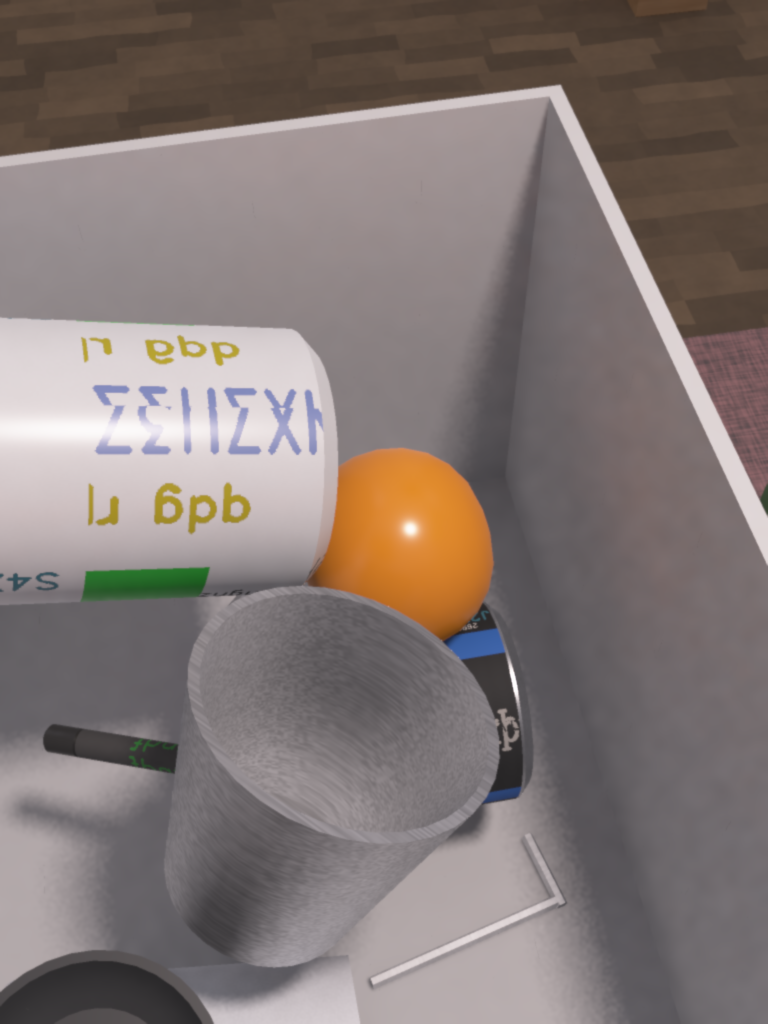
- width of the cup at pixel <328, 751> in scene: 4.1 inches
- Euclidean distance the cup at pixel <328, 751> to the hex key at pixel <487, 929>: 5.4 inches
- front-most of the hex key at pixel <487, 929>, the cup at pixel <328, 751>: the cup
